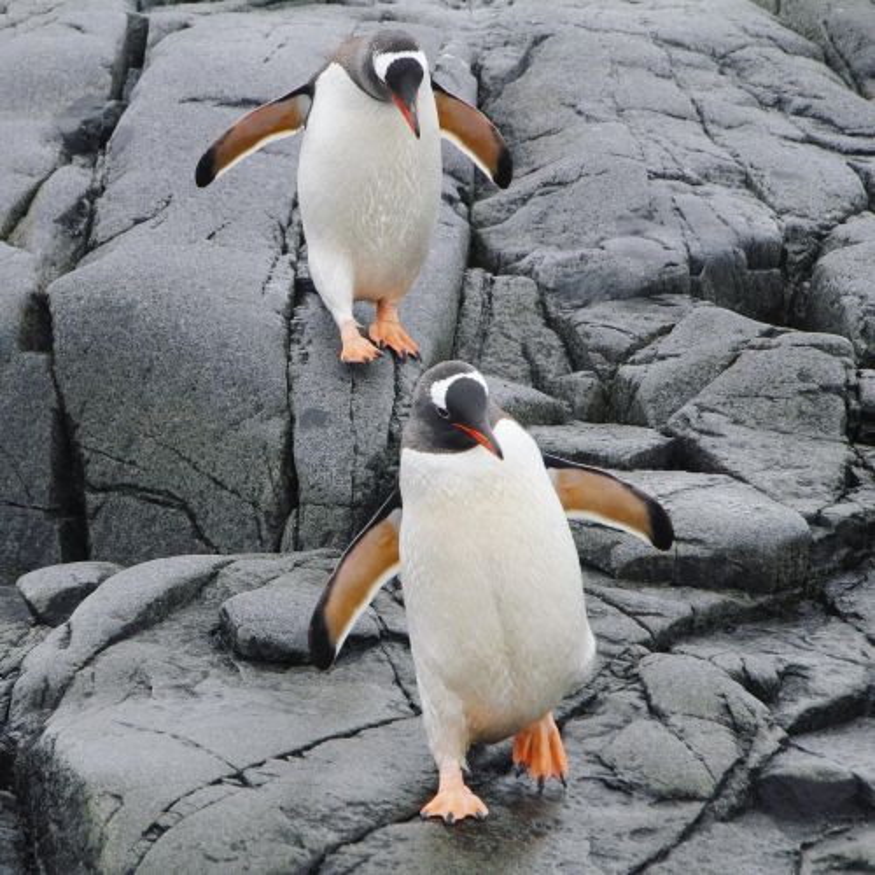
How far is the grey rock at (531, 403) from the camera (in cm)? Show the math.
Edges: (485, 378), (568, 418)
Physical size: about 39.3 cm
Size in the image = sqrt((568 - 485)^2 + (418 - 378)^2) = 92 px
Focal length: about 3100 px
Depth = focal length * physical size / size in the image = 3100 * 39.3 / 92 = 1324.2 cm
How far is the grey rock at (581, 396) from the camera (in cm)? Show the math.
Edges: (550, 393), (605, 393)
Physical size: about 24.7 cm
Size in the image = 605 - 550 = 55 px
Depth = focal length * physical size / size in the image = 3100 * 24.7 / 55 = 1392.2 cm
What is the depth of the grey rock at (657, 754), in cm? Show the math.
Edges: (626, 725), (706, 798)
Physical size: about 31.0 cm
Size in the image = sqrt((706 - 626)^2 + (798 - 725)^2) = 108 px
Depth = focal length * physical size / size in the image = 3100 * 31.0 / 108 = 889.8 cm
